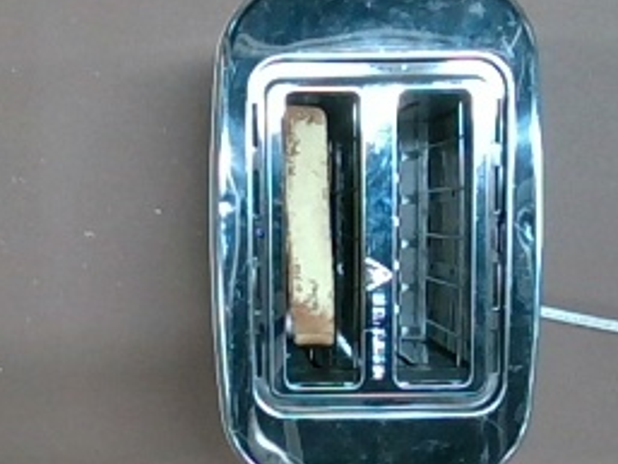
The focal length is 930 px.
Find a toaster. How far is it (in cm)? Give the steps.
Position in the image: (373, 99)
Edges: (212, 233), (539, 233)
Size in the image = 539 - 212 = 327 px
Physical size ~ 15.3 cm
Distance from the camera = focal length * physical size / size in the image = 930 * 15.3 / 327 = 43.5 cm
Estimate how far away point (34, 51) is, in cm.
60.6
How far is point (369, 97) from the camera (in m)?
0.429
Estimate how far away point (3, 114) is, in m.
0.610
